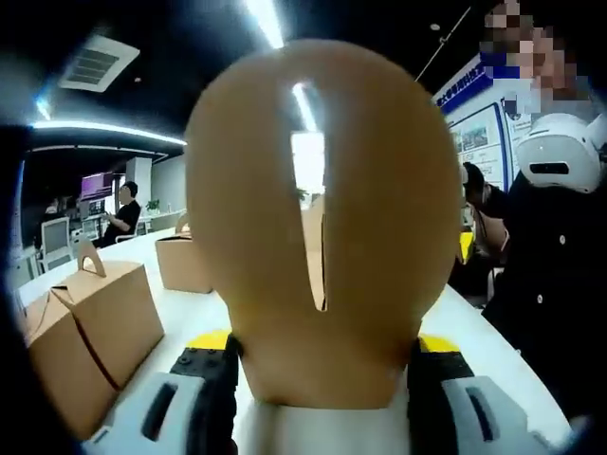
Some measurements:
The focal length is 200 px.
### Who is nearer to the camera, pixel (283, 241) or pixel (175, 277)?
The closer one is pixel (283, 241).

### Could you estimate how far pixel (327, 250) is from the camera?
It's 2.4 inches away.

### Please report the distance between the lens and pixel (290, 322).
I'd say 2.9 inches.

